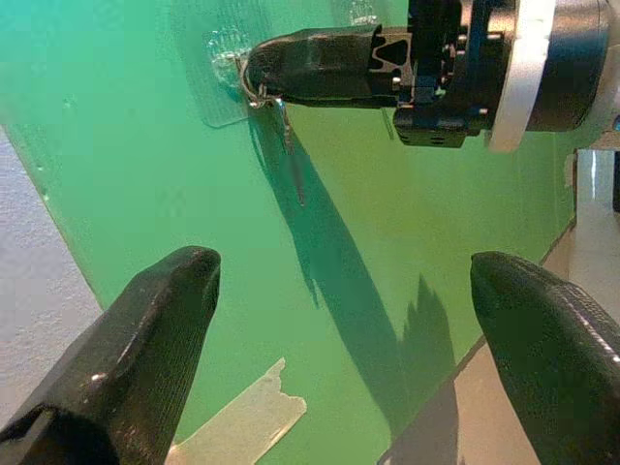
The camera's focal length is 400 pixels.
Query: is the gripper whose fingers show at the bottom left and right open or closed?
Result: it's open
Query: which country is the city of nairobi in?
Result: kenya
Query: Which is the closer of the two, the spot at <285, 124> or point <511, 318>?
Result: Point <511, 318>
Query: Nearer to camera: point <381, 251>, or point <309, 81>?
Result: Point <309, 81>
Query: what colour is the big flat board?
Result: the board is green.
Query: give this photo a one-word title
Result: robotics
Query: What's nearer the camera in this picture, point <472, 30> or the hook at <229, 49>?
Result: Point <472, 30>
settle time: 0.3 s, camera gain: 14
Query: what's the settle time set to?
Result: 0.3 s
